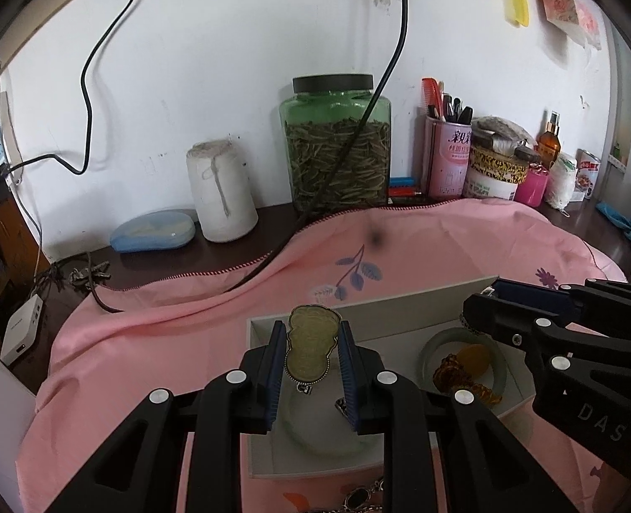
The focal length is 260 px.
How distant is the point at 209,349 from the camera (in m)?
0.181

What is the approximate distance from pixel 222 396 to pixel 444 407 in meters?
0.071

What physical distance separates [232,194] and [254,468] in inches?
10.16

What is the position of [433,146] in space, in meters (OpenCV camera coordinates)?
(0.155, -0.145, 0.290)

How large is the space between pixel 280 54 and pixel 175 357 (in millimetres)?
332

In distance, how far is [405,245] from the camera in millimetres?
261

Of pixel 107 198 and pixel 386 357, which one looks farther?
pixel 107 198

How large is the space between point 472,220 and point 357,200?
15.7 centimetres

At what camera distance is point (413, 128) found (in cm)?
31.6

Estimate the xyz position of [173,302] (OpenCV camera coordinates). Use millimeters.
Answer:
(-131, 42, 209)

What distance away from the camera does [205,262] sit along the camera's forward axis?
0.910 ft

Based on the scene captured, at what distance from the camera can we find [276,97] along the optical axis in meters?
0.267

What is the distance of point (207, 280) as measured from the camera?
21.9cm

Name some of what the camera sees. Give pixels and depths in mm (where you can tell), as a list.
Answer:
- white box (416, 300): 158 mm
- brass pendant (312, 341): 125 mm
- pale bangle (464, 366)
- chain bracelet (345, 512)

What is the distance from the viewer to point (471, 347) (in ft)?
0.497

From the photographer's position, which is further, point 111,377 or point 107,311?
point 107,311

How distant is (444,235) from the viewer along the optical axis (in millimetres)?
266

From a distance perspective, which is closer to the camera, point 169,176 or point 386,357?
point 386,357
